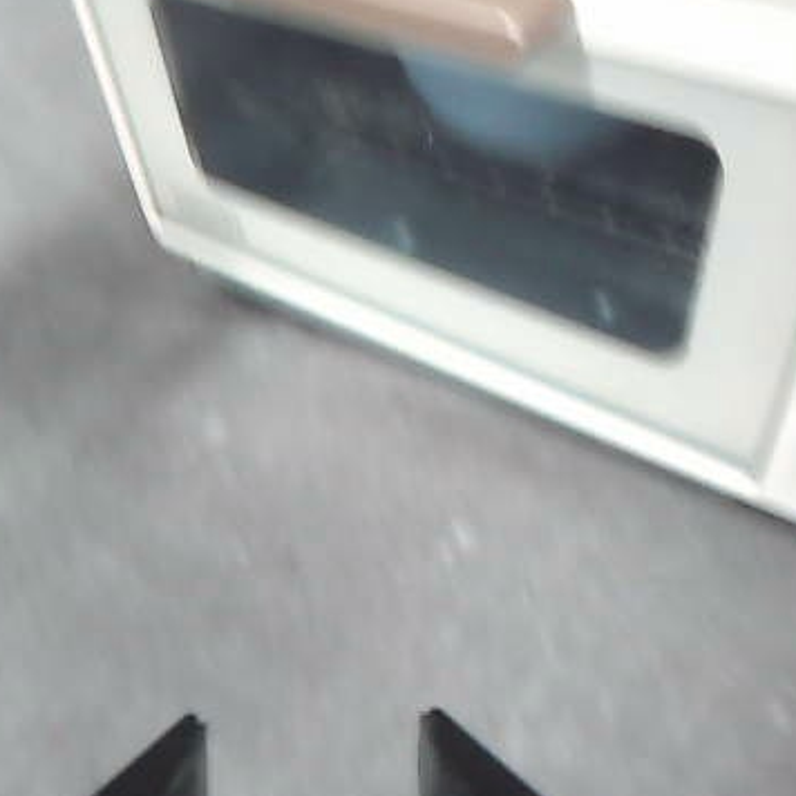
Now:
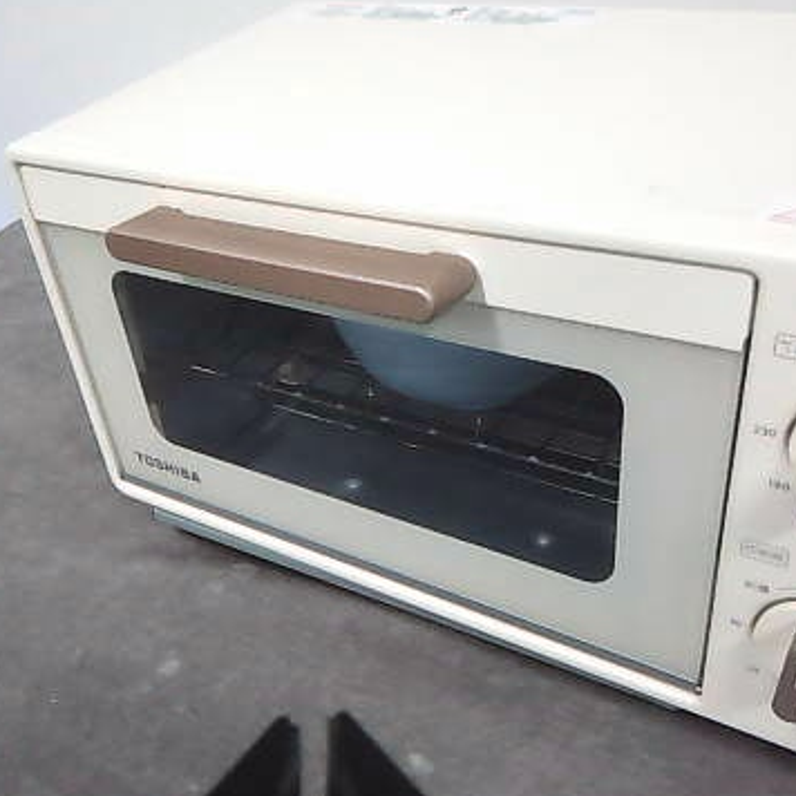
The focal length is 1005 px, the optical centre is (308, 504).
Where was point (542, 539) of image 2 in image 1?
[606, 311]
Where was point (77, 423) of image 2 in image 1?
[111, 159]
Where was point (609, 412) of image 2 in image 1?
[696, 177]
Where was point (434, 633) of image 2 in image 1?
[485, 405]
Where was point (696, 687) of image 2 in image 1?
[758, 475]
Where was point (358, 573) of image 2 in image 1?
[410, 340]
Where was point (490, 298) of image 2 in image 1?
[588, 44]
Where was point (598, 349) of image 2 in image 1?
[702, 106]
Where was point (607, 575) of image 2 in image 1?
[675, 353]
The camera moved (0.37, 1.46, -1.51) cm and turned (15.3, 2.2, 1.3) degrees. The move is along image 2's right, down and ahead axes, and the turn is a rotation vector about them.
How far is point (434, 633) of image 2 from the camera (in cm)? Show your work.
Match in image 1: (485, 405)
Lens distortion: small
Corrected for the turn = (485, 405) rotated by (-15.3, -2.2, -1.3) degrees = (447, 672)
Parallax in y = 672 - 633 = 39 px
Pixels from centre = 672 - 504 = 168 px
Depth = (focal length × move down - pixels from centre × move ahead) / parallax = (1005 × 1.46 - 168 × (-1.51)) / 39 = (1467.3 - (-253.68)) / 39 = 1720.98 / 39 = 44.1 cm
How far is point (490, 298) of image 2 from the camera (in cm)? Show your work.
Match in image 1: (588, 44)
Lens distortion: small
Corrected for the turn = (588, 44) rotated by (-15.3, -2.2, -1.3) degrees = (520, 337)
Parallax in y = 337 - 298 = 39 px
Pixels from centre = 337 - 504 = -167 px
Depth = (focal length × move down - pixels from centre × move ahead) / parallax = (1005 × 1.46 - (-167) × (-1.51)) / 39 = (1467.3 - 252.17) / 39 = 1215.13 / 39 = 31.2 cm
